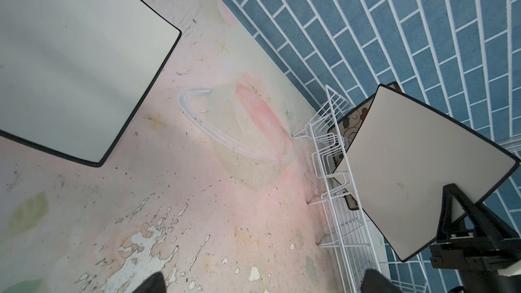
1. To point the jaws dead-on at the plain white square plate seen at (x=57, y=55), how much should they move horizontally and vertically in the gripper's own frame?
Left 0.197 m and up 0.084 m.
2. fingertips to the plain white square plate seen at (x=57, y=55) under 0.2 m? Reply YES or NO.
NO.
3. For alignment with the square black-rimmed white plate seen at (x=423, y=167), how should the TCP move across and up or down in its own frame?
Right 0.252 m and down 0.063 m.
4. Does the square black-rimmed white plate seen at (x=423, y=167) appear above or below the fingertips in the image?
Above.
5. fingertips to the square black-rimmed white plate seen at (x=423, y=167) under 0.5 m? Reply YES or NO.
YES.
